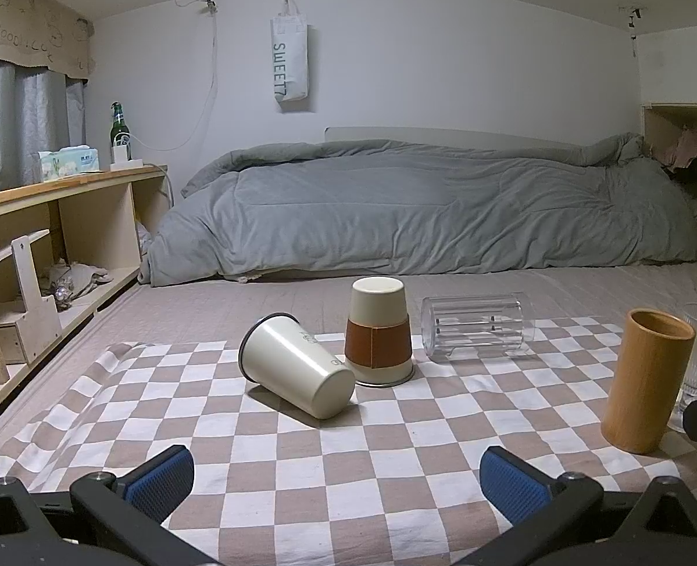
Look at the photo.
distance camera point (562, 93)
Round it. 147 cm
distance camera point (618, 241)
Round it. 120 cm
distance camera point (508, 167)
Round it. 137 cm
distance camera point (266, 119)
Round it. 141 cm
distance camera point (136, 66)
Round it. 130 cm
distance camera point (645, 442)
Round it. 31 cm
